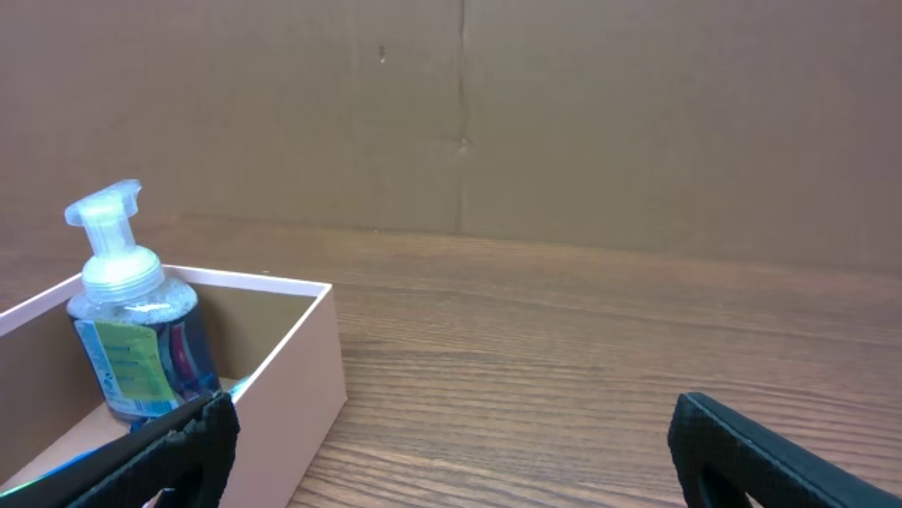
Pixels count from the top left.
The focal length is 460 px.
- gap fingertips the box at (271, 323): 277 mm
